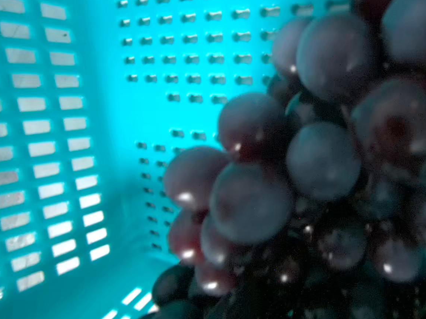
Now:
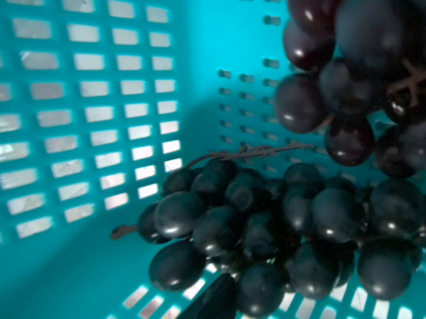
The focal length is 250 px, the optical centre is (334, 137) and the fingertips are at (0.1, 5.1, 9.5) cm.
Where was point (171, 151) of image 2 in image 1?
[93, 223]
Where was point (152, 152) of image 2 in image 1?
[71, 228]
